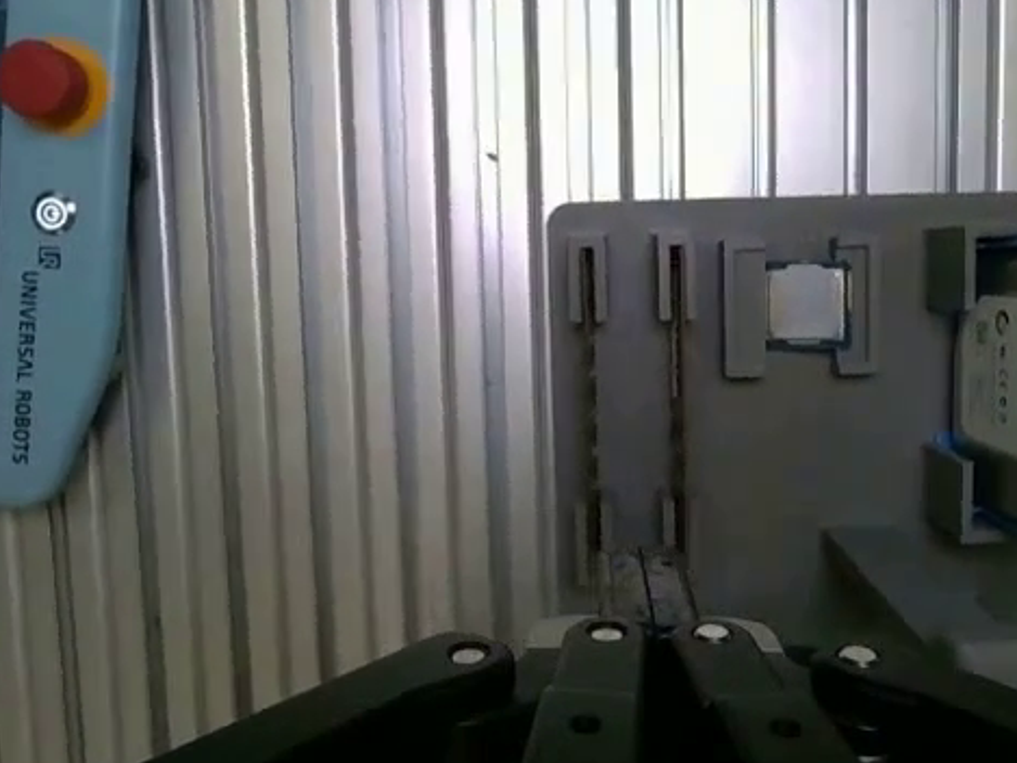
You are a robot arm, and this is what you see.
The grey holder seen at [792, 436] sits 36.7 cm from the camera.
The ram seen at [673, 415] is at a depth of 36.2 cm.
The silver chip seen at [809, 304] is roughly 3.2 cm across.
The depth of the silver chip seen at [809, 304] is 35.4 cm.
